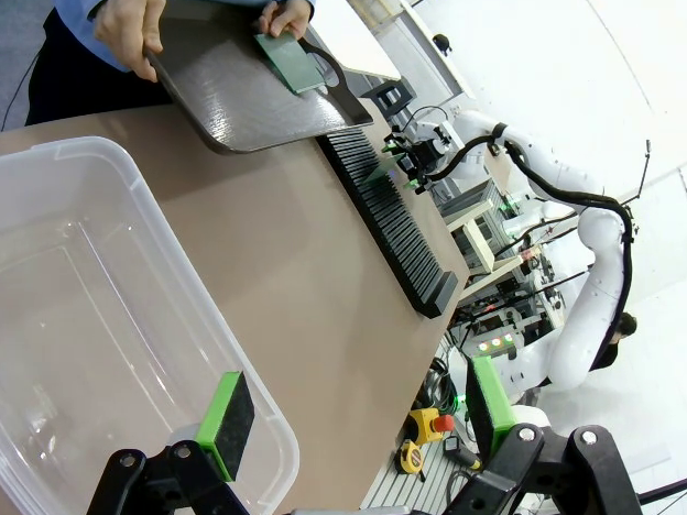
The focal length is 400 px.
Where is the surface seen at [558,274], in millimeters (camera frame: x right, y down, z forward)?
(1474, 113, 2464)

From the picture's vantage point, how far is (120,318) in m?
0.331

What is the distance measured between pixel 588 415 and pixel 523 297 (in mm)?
1883

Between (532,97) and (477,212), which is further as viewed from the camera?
(532,97)

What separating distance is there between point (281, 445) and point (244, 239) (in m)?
0.284

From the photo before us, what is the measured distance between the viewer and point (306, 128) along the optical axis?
57.5 cm

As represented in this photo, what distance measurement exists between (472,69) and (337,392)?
3.964 meters

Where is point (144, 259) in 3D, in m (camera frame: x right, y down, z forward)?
(-0.174, 0.001, 0.320)

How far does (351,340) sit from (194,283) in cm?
34.1

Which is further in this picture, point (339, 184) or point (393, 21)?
point (393, 21)

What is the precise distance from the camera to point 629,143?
10.592ft

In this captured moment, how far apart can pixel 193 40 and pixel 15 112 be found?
1.215 metres

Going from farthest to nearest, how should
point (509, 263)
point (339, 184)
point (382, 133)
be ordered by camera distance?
point (509, 263) → point (382, 133) → point (339, 184)

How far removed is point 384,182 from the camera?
0.880 meters

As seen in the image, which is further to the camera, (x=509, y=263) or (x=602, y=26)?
(x=602, y=26)

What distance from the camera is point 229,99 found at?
0.463m

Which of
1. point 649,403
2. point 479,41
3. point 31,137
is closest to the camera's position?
point 31,137

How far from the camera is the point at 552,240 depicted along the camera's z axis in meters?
2.647

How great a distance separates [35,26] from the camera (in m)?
1.185

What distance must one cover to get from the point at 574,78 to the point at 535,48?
0.485 meters

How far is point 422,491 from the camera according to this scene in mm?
780

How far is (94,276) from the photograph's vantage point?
1.067ft

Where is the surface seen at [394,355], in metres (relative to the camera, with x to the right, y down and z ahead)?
(0.088, 0.169, 0.670)
